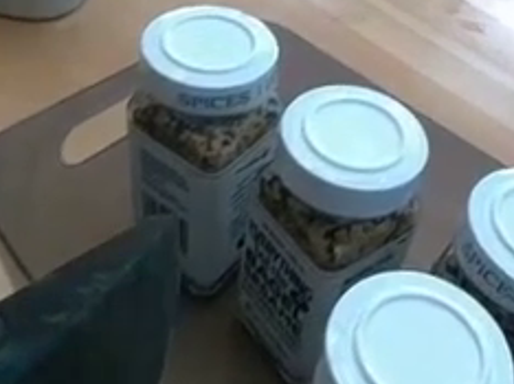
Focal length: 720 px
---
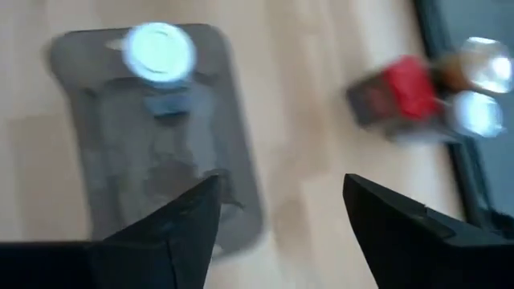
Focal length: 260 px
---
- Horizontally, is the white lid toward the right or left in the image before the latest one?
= right
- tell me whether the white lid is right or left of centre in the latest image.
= left
